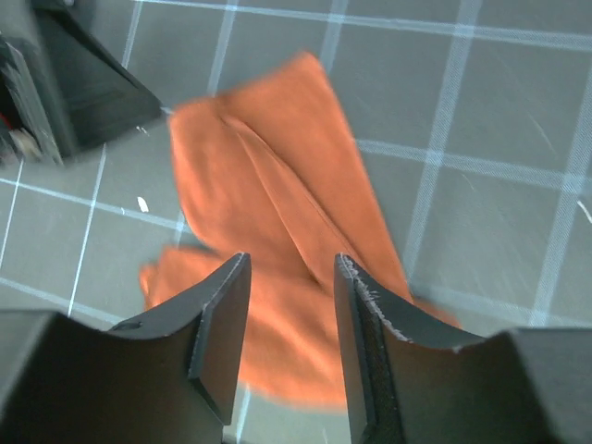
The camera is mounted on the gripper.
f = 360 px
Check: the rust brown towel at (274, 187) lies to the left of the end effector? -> yes
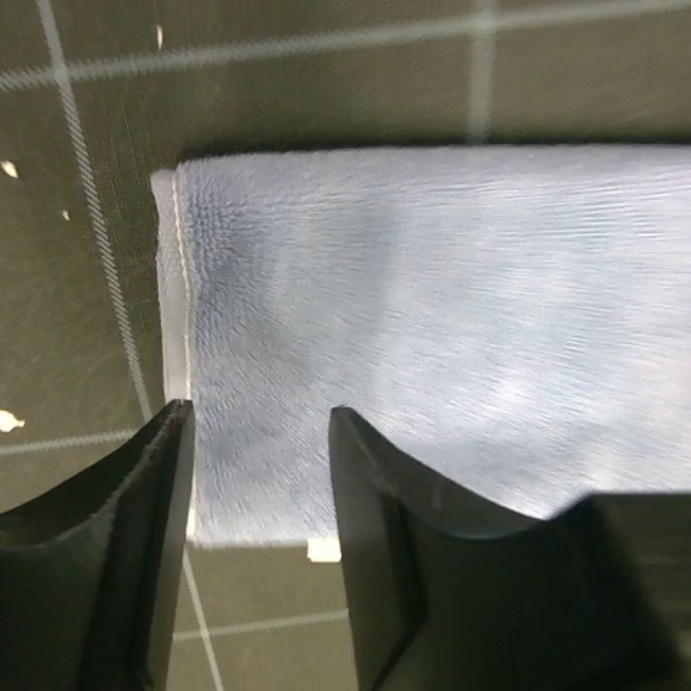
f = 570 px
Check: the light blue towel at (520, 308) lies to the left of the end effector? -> no
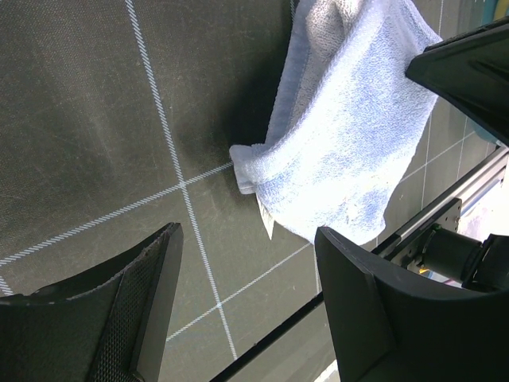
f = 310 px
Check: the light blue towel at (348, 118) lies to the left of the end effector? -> no
